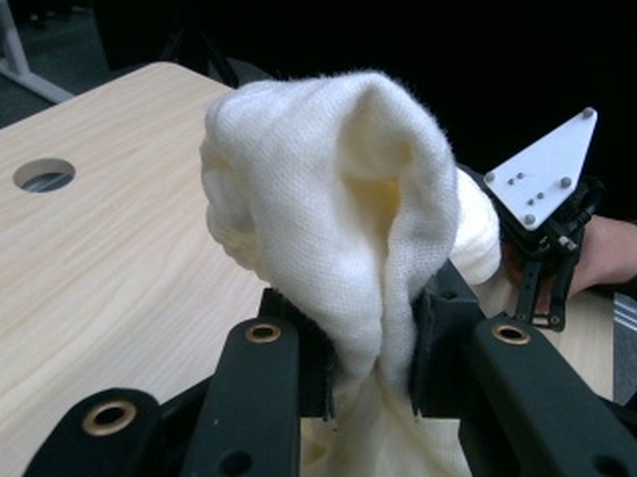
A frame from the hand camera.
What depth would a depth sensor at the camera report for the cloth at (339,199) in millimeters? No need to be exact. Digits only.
77
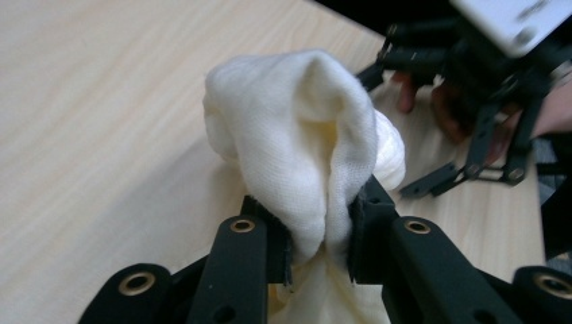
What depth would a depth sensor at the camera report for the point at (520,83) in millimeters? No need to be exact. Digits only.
175
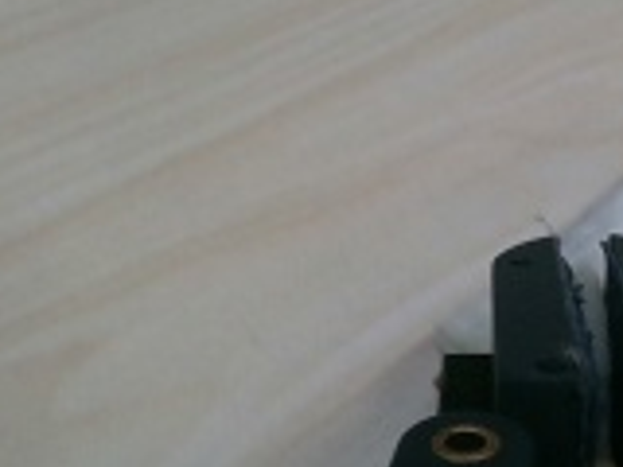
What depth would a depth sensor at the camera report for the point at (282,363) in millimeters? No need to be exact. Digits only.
156
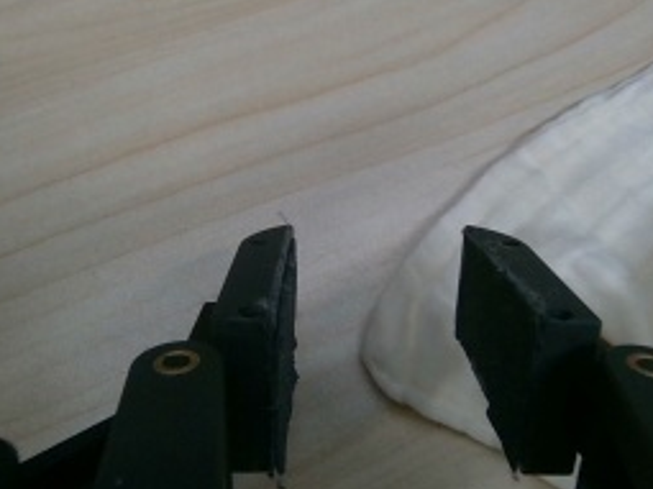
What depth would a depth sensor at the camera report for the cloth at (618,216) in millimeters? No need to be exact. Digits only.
133
